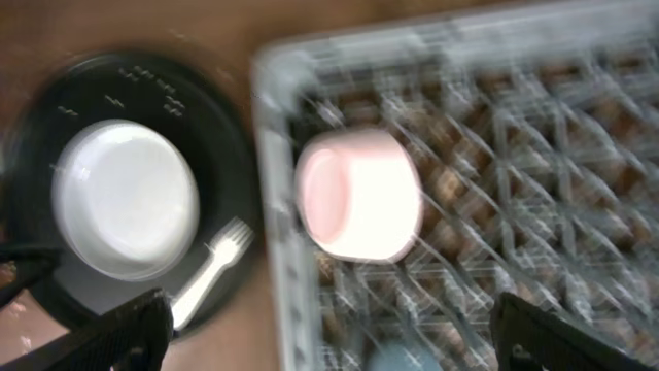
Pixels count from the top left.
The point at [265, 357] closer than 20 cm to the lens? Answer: Nope.
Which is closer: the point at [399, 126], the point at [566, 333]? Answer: The point at [566, 333].
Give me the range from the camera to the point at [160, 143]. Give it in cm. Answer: 41.2 cm.
